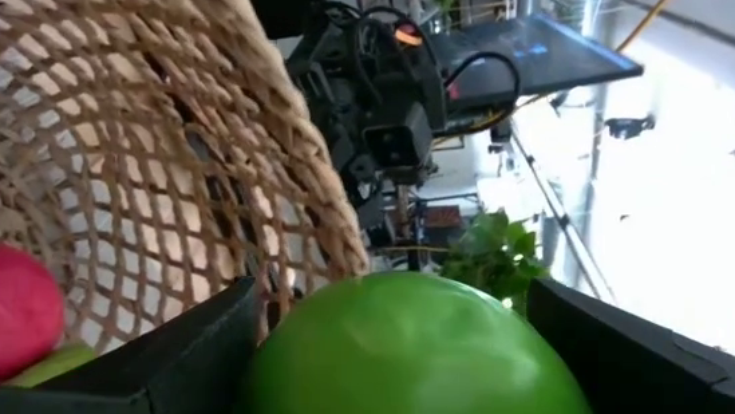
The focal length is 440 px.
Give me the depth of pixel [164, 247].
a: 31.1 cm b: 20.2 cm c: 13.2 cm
a
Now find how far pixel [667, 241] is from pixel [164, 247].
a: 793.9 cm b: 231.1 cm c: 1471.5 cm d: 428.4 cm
d
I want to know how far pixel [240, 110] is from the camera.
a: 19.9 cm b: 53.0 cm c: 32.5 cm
a
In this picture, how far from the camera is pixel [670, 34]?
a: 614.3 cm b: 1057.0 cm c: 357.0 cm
c
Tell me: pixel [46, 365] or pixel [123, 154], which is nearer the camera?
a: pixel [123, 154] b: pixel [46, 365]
b
